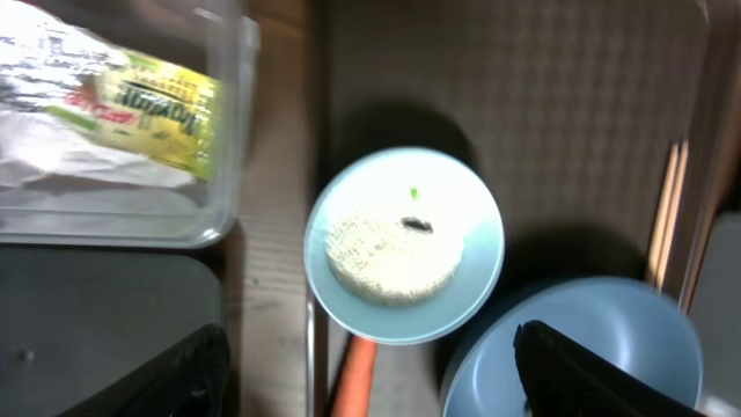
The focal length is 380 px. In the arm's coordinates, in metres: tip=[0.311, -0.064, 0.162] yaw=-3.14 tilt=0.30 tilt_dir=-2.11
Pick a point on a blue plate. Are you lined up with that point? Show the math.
Blue plate: pixel (397, 169)
Spot straight below the gripper: (334, 215)
Gap right in the picture ≈ 0.038 m
Gap up in the picture ≈ 0.031 m
Picture right, in the arm's axes = (cos(yaw), sin(yaw)) = (cos(-3.14), sin(-3.14)) = (-1.000, -0.002)
Picture up, in the arm's axes = (-sin(yaw), cos(yaw)) = (0.002, -1.000)
Move = gap right · picture right + gap up · picture up = 0.038 · (-1.000, -0.002) + 0.031 · (0.002, -1.000) = (-0.038, -0.031) m
Target = tip + move = (0.311, -0.064) + (-0.038, -0.031) = (0.273, -0.095) m
Length of the move = √((-0.038)² + (-0.031)²) = 0.049 m
Lined up (within 0.02 m)? 0.049 ≥ 0.02, so no
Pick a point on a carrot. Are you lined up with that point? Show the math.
Carrot: pixel (356, 382)
Spot straight below the gripper: (334, 215)
Gap right in the picture ≈ 0.014 m
Gap up in the picture ≈ -0.124 m
Picture right, in the arm's axes = (cos(yaw), sin(yaw)) = (cos(-3.14), sin(-3.14)) = (-1.000, -0.002)
Picture up, in the arm's axes = (-sin(yaw), cos(yaw)) = (0.002, -1.000)
Move = gap right · picture right + gap up · picture up = 0.014 · (-1.000, -0.002) + (-0.124) · (0.002, -1.000) = (-0.014, 0.124) m
Target = tip + move = (0.311, -0.064) + (-0.014, 0.124) = (0.297, 0.060) m
Length of the move = √((-0.014)² + 0.124²) = 0.125 m
Lined up (within 0.02 m)? 0.125 ≥ 0.02, so no
